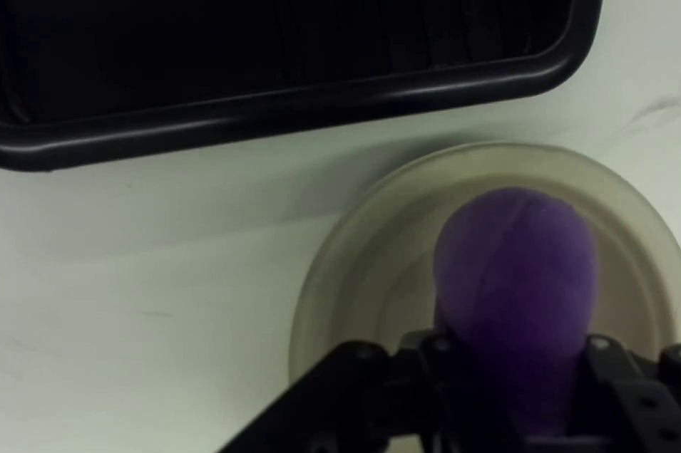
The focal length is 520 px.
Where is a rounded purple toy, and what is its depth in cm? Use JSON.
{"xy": [515, 263], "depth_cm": 12.5}
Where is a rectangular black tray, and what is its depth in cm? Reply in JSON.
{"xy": [293, 111], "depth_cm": 18.1}
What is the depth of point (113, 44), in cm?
19.6
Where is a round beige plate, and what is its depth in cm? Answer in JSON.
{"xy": [376, 285], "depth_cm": 20.0}
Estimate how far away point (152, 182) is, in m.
0.202
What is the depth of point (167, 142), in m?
0.180
